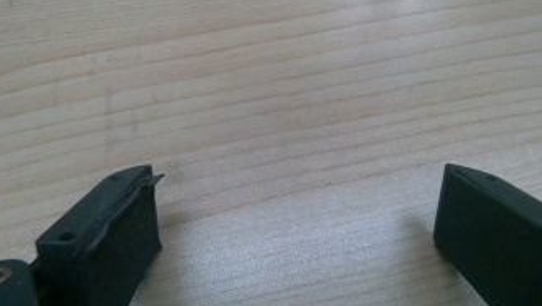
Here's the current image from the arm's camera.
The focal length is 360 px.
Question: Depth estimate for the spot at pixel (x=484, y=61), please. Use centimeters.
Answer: 14.1 centimeters.

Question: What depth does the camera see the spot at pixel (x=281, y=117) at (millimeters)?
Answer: 127 millimeters.

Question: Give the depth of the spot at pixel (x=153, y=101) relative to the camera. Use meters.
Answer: 0.128 meters.

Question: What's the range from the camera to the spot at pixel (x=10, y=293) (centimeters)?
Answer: 5.2 centimeters.

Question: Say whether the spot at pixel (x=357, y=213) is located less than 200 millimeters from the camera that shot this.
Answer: Yes.

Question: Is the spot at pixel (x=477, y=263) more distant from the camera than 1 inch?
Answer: Yes.

